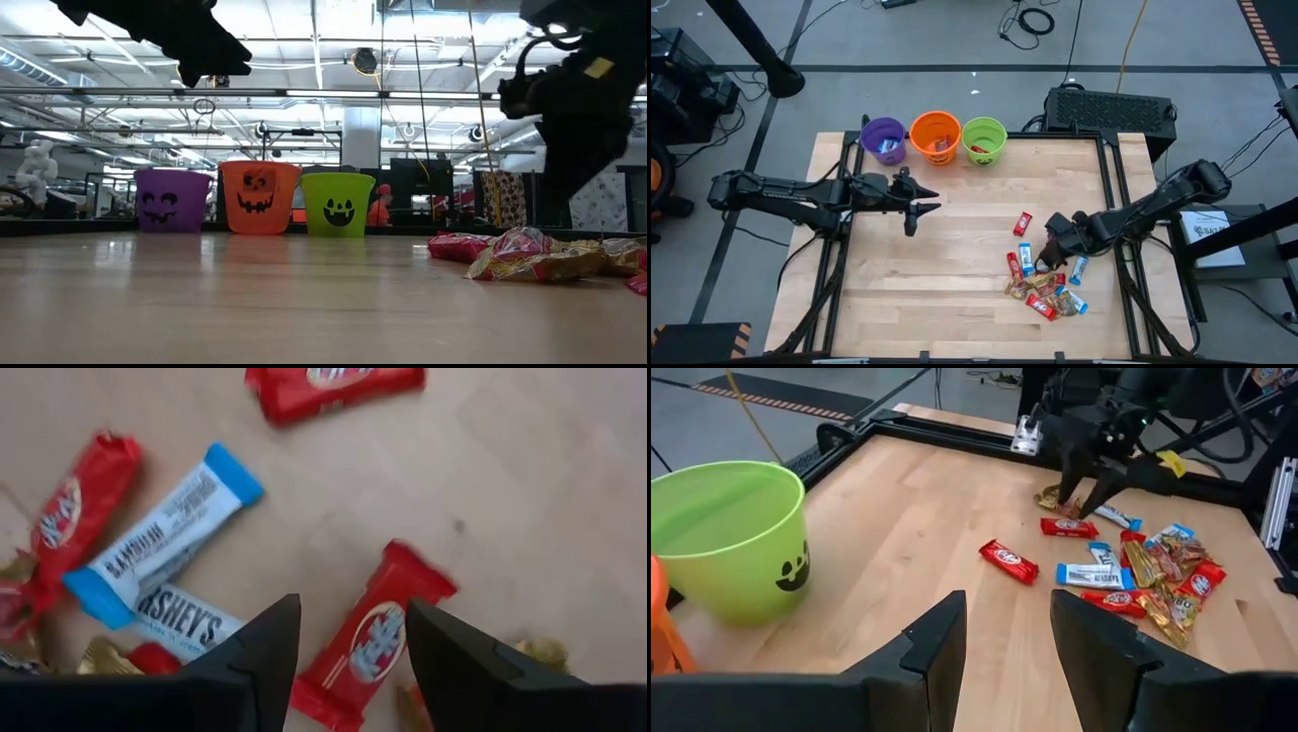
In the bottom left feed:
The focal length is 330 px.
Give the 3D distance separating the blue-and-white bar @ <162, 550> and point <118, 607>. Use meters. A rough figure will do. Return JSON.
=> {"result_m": 0.03}
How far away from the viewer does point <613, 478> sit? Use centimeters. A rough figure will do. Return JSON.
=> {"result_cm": 15}
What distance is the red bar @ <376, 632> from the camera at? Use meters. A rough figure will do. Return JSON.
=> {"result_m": 0.14}
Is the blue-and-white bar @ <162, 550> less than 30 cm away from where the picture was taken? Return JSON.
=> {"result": true}
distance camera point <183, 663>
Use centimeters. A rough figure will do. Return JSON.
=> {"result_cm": 15}
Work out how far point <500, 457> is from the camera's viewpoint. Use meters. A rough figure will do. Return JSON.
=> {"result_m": 0.15}
